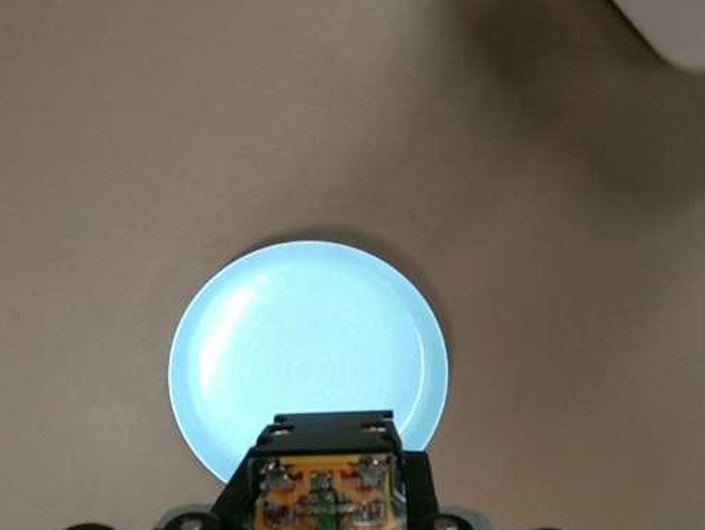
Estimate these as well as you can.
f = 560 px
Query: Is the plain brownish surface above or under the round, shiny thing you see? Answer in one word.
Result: Under
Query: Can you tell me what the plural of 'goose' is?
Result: Geese
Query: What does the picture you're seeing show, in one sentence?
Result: It shows an empty, pale blue round plate on a brownish surface, with part of a black and orange gripper in front of it.
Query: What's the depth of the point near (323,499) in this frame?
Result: 12.3 centimeters
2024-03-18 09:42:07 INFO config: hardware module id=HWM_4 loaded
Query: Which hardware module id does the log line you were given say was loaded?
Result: HWM_4
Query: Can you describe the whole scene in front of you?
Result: A round, pale blue plate lies on a plain brownish surface, with light reflecting off its left side. Part of my gripper, black with an orange section, reaches in from the bottom edge and overlaps the plate. The corner of a pale object shows at the top right, with a soft shadow near it.
